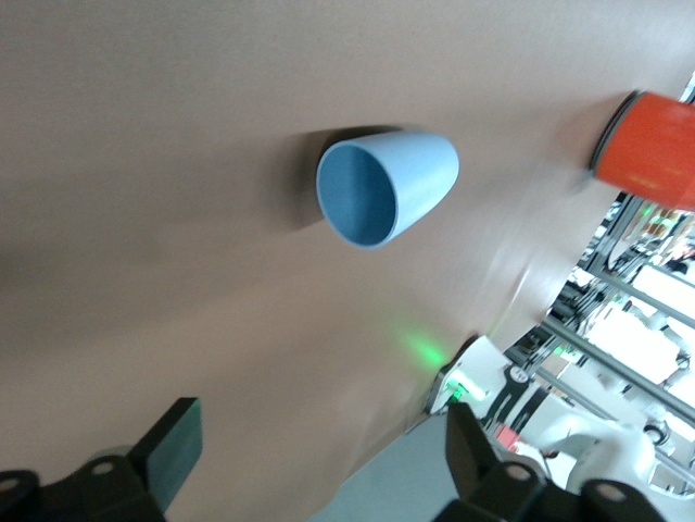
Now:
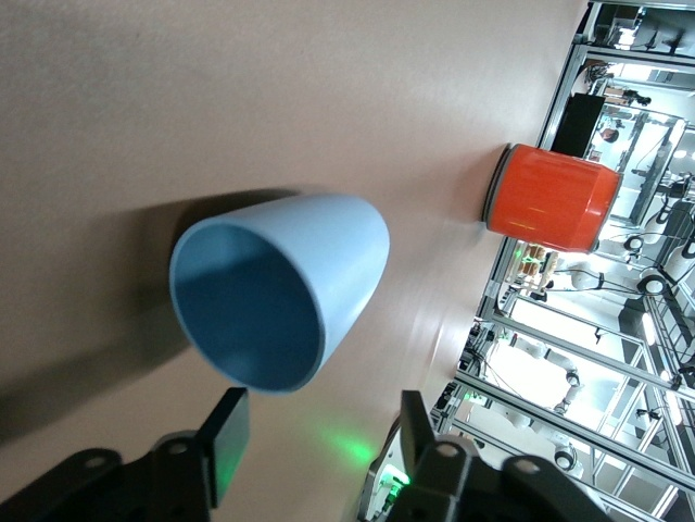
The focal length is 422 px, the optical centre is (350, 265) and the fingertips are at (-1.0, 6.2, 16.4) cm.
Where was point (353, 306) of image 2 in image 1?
[419, 206]
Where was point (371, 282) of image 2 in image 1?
[436, 195]
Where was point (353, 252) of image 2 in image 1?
[425, 171]
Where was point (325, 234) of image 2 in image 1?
[408, 157]
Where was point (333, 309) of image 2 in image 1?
[406, 202]
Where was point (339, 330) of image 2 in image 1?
[408, 216]
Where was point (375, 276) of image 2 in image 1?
[439, 192]
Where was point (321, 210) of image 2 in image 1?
[411, 142]
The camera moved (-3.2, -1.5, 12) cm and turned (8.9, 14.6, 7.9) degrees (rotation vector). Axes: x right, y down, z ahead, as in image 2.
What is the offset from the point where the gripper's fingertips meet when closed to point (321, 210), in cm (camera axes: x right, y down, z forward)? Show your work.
In image 1: (411, 142)
Lens distortion: small
Without the rotation = (411, 142) rotated by (-8.9, -14.6, -7.9) degrees = (290, 211)
Disparity in x = 290 - 321 = -31 px
Pixels from centre = 290 - 350 = -60 px
Depth = (focal length * move right - pixels from centre * move ahead) / disparity = (422 * (-3.2) - (-60) * 12) / (-31) = (-1350.4 - (-720)) / (-31) = -630.4 / (-31) = 20.3 cm
Right of the camera = (x - centre x) * depth / focal length = (321 - 350) * 20.3 / 422 = -1.4 cm
Down from the camera = (y - centre y) * depth / focal length = (210 - 265) * 20.3 / 422 = -2.6 cm
Offset = (right, down, depth) - fingertips = (-1.4, -2.6, 20.3) - (-1.0, 6.2, 16.4) = (-0.4, -8.8, 3.9) cm
If I closed now, would that point be between the fingertips? no
